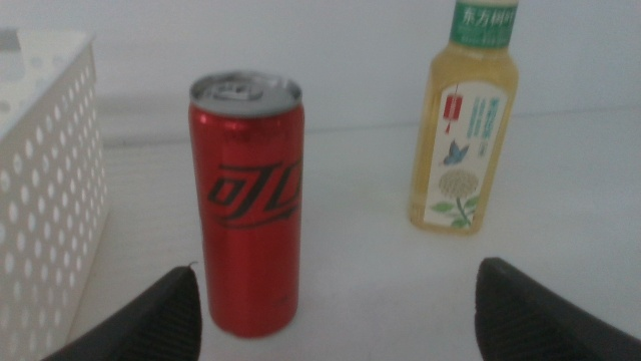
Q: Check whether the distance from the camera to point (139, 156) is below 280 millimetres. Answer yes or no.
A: No.
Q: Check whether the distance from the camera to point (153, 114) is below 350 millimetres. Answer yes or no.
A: No.
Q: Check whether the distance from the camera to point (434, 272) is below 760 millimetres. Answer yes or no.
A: Yes.
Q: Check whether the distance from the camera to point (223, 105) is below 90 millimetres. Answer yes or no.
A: No.
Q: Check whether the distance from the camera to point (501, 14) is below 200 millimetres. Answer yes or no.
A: No.
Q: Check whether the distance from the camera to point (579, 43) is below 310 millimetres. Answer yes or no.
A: No.
